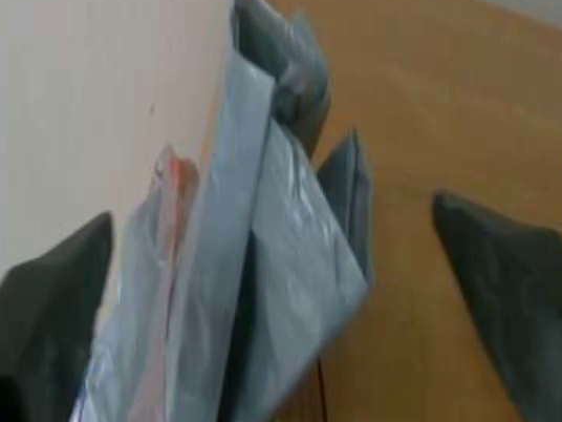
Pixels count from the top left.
Distance, pixel <69, 37> to pixel <382, 333>, in centimetres? Roughly is fine. Spell it out. thirty-six centimetres
What depth does the camera see pixel <525, 77> at, in centimetres? Roughly is fine. Spell it out. thirty-three centimetres
From the viewpoint of this shot, is pixel <389, 376> under 20 centimetres away? yes
Seen from the camera, which is farther off, pixel <382, 333> or pixel <557, 63>? pixel <557, 63>
is pixel <69, 37> behind pixel <485, 143> depth-wise yes
distance camera pixel <61, 20>
In centimetres, please. Roughly is fine. Spell it out. forty-one centimetres
Pixel <61, 20> and pixel <485, 143>: distance, in centimetres? Roughly is fine. Spell it out. thirty-four centimetres
For the log: distance between pixel <557, 63> and pixel <389, 376>, in centimetres? Roughly is fine. Spell it out. twenty-nine centimetres
